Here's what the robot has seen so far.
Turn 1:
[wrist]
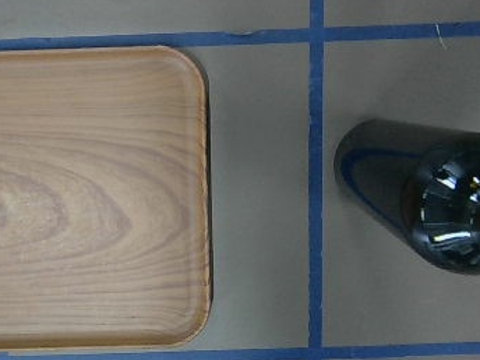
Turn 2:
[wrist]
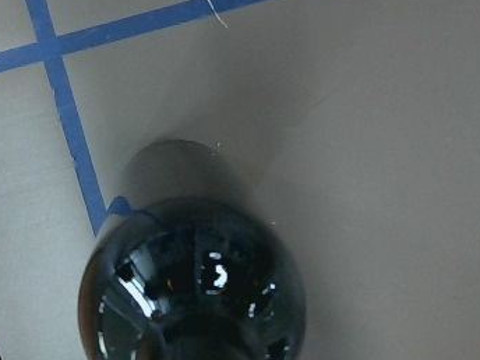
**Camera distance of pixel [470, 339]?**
38.9 cm

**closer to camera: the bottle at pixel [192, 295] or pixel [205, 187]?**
the bottle at pixel [192, 295]

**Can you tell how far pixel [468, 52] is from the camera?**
35.3 cm

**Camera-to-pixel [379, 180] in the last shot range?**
36.3 cm

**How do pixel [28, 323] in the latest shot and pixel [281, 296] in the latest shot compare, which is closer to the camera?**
pixel [281, 296] in the latest shot

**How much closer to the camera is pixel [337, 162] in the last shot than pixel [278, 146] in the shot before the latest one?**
12.6 cm

